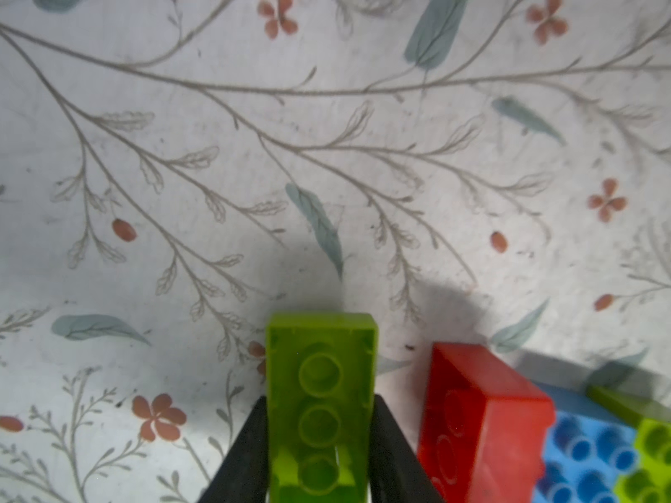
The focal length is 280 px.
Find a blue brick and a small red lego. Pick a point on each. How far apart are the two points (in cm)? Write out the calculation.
Blue brick: at (590, 453), depth ≈ 8.8 cm
Small red lego: at (489, 416), depth ≈ 7.5 cm
Gap in the image plane ≈ 4.3 cm
Depth gap = 8.8 − 7.5 = 1.3 cm
Distance = √(gap in the image plane² + depth gap²) = √(4.3² + 1.3²) = 4.5 cm
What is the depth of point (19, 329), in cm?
9.5
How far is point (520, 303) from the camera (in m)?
0.105
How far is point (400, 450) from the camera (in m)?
0.070
